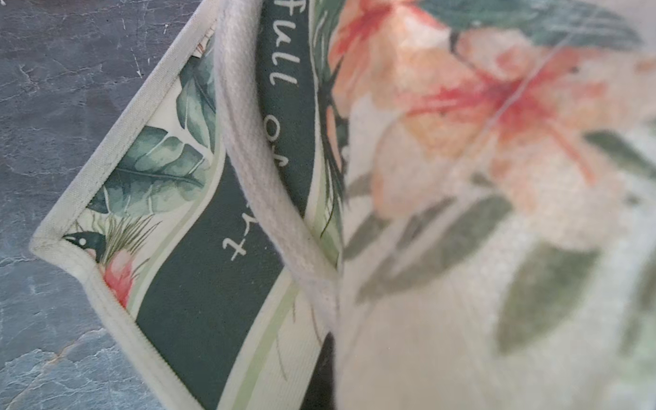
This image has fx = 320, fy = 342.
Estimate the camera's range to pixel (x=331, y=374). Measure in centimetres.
The camera is 7 centimetres from pixel (x=331, y=374).

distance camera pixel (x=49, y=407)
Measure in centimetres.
Its depth is about 24 centimetres.

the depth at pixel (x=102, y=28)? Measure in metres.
About 0.26 metres from the camera.

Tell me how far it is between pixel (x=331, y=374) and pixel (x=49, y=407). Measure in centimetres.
They're about 27 centimetres apart.

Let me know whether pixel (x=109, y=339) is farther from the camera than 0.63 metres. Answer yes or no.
no

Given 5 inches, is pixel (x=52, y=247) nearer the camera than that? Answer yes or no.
no

